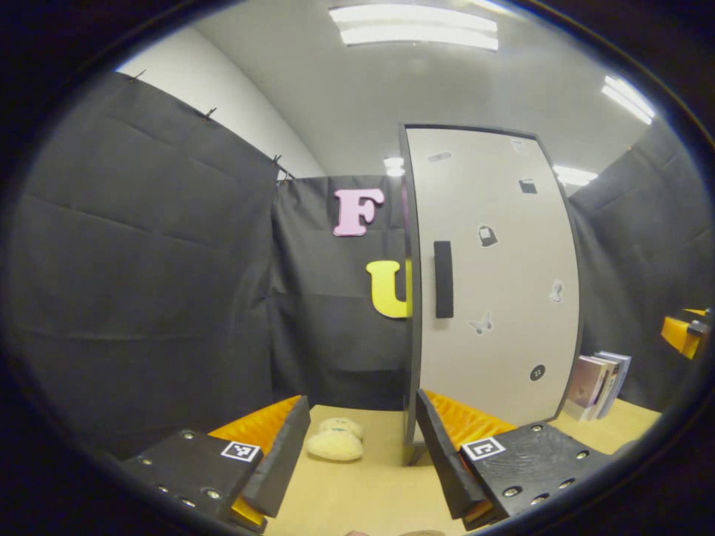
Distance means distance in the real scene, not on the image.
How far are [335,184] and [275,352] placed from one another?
1251 mm

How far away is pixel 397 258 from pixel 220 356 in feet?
3.502

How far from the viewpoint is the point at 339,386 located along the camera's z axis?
1.067 meters

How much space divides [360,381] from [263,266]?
861mm

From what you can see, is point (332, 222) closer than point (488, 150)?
No

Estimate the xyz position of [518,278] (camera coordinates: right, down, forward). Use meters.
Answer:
(0.295, 0.021, 0.367)

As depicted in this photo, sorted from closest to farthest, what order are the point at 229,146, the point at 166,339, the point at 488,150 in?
the point at 488,150 < the point at 166,339 < the point at 229,146

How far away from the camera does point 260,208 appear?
1285 millimetres

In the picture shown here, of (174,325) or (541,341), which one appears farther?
(174,325)

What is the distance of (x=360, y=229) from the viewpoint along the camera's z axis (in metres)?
1.424

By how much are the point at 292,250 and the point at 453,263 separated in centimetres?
104.5

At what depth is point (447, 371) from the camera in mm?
374

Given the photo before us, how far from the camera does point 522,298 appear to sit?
0.355 m

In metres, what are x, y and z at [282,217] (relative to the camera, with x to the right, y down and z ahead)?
(-0.450, -0.351, 1.359)

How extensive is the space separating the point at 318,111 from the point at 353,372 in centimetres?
311.6

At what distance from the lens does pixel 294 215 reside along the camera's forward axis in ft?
4.611

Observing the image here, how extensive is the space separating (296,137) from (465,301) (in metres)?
3.337

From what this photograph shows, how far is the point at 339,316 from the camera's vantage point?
47.37 inches

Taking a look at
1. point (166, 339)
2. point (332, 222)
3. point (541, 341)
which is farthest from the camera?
point (332, 222)

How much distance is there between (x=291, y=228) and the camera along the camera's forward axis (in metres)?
1.358

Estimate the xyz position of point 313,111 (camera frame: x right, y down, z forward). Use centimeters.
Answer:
(-53.3, -222.2, 233.3)

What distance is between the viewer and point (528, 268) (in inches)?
14.30
